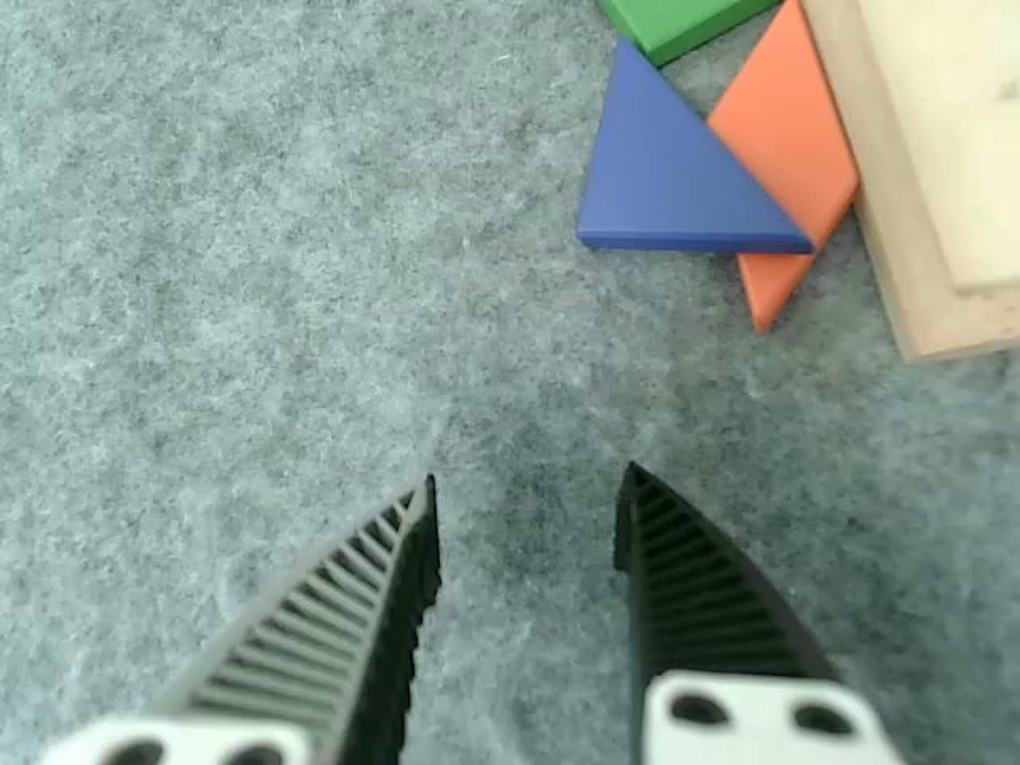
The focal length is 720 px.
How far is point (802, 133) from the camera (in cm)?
15.2
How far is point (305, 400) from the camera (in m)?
0.16
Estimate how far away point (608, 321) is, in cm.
15.4
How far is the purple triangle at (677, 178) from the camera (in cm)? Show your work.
Physical size ~ 3.3 cm
Edges: (600, 248), (720, 139)
Apparent size = sqrt((720 - 600)**2 + (248 - 139)**2) = 162 px
Distance from the camera = focal length * physical size / apparent size = 720 * 3.3 / 162 = 14.7 cm
